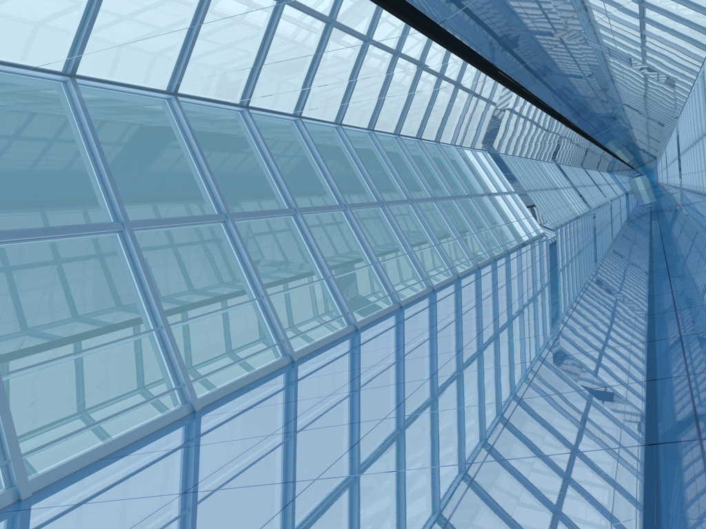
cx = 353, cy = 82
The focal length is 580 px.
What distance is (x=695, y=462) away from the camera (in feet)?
7.76

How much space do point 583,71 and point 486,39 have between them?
583cm

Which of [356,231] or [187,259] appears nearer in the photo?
[356,231]

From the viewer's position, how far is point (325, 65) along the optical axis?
8.66 metres

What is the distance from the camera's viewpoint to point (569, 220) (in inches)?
1433

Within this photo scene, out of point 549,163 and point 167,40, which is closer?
point 167,40

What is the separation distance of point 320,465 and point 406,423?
2.23ft

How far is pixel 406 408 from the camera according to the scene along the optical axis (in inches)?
168

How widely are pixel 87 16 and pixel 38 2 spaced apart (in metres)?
0.53

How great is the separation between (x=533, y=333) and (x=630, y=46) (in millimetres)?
9165

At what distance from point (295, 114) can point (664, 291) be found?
27.7 feet

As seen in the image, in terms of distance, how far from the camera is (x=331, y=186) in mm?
12791

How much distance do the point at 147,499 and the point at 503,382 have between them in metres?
2.54

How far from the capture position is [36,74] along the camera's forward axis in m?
7.73

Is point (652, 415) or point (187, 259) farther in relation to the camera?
point (187, 259)

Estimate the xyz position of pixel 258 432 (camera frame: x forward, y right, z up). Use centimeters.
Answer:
(475, -77, -284)

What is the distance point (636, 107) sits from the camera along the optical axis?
23266 mm

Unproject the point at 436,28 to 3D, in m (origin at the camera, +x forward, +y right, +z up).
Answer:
(7.72, 1.10, 0.72)

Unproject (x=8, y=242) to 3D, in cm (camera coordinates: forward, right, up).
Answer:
(601, -355, -164)

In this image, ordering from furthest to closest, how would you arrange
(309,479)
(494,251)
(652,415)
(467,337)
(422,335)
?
1. (494,251)
2. (422,335)
3. (467,337)
4. (309,479)
5. (652,415)

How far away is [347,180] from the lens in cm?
3714

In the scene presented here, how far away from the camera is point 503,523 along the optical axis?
229cm

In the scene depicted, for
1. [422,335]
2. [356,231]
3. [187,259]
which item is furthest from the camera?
[187,259]
